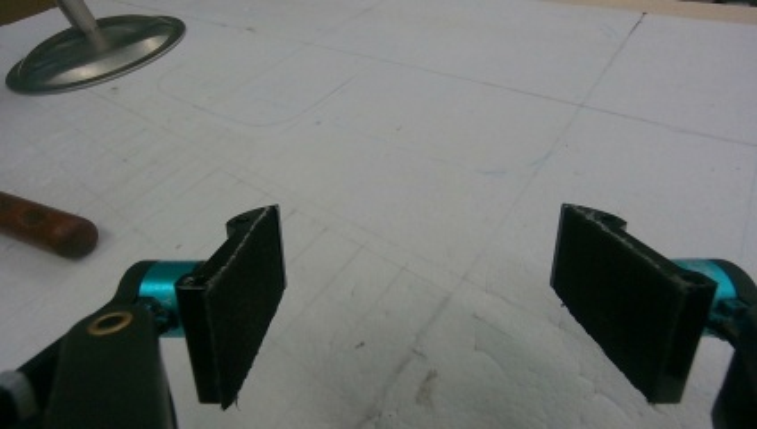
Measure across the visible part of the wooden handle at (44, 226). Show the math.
True size ~ 1.6 cm
Opposite edges: (39, 245), (51, 208)
Size in the image = sqrt((51 - 39)**2 + (245 - 208)**2) = 39 px
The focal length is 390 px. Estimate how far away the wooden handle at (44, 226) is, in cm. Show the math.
Distance from the camera = focal length * true size / size in the image = 390 * 1.6 / 39 = 16.0 cm
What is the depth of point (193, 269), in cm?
7.4
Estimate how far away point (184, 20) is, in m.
0.376
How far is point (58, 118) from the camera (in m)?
0.264
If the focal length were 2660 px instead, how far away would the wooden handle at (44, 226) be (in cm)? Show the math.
Distance from the camera = focal length * true size / size in the image = 2660 * 1.6 / 39 = 109.1 cm
